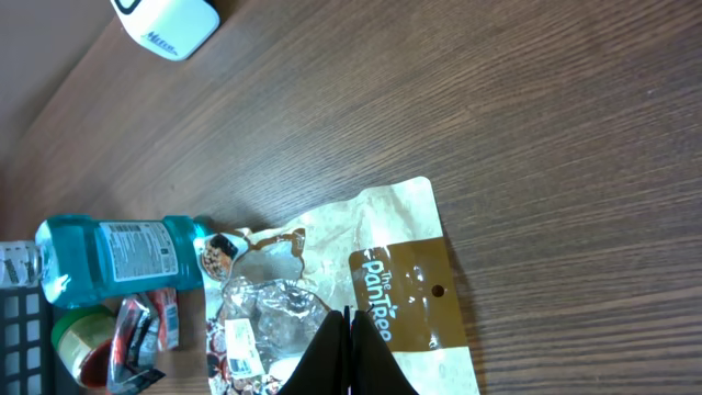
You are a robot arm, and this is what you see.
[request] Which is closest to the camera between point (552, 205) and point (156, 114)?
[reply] I'd say point (552, 205).
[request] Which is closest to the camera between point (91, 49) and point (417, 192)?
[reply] I'd say point (417, 192).
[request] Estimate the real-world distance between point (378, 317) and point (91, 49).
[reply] 0.614 m or so.
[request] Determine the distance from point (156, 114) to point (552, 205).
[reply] Close to 0.440 m.
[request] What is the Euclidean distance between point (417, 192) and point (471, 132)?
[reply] 0.053 m or so.
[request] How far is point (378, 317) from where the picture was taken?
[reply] Roughly 0.233 m from the viewpoint.
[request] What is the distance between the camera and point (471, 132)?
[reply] Around 0.229 m.
